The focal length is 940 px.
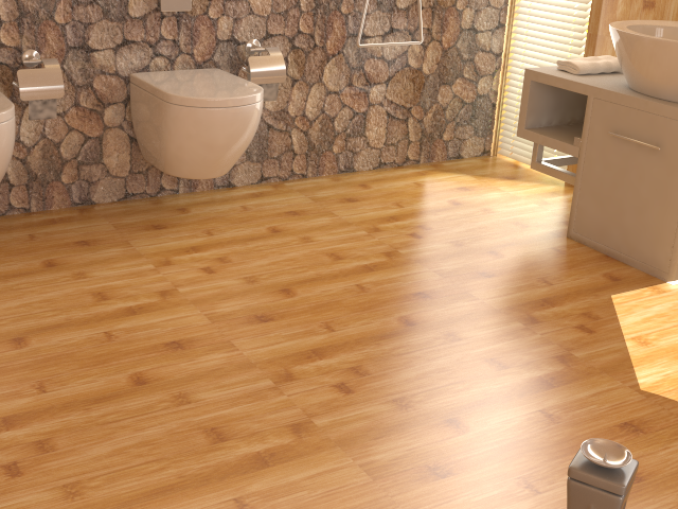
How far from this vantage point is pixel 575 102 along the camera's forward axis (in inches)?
148

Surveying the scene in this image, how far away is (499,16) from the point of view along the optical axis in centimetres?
428

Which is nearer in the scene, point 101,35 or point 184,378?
point 184,378

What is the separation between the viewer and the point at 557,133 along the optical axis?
363 cm

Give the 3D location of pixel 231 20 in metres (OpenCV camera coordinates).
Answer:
(-0.42, -0.90, 3.59)

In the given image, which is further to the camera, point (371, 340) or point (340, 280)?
point (340, 280)

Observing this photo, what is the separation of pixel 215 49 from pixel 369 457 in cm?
200

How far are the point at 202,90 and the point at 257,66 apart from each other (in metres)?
0.41

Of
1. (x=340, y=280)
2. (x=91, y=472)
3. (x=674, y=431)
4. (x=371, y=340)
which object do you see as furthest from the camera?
(x=340, y=280)

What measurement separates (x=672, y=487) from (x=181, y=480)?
1.06 metres

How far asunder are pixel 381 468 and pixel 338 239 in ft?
4.62

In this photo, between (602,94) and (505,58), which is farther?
(505,58)

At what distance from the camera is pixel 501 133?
4.51m

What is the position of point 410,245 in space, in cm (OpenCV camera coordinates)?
(25, -3, 338)

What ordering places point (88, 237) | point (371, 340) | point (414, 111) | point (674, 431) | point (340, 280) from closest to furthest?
point (674, 431) < point (371, 340) < point (340, 280) < point (88, 237) < point (414, 111)

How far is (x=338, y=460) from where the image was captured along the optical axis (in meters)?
2.10

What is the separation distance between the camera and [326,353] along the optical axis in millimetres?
2570

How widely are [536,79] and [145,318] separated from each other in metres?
1.77

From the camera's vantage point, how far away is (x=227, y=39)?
11.8ft

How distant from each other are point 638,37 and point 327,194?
1.35 m

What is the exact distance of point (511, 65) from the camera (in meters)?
4.38

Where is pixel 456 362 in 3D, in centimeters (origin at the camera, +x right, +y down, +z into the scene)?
(31, 29, 258)

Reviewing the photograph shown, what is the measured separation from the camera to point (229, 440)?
214 centimetres
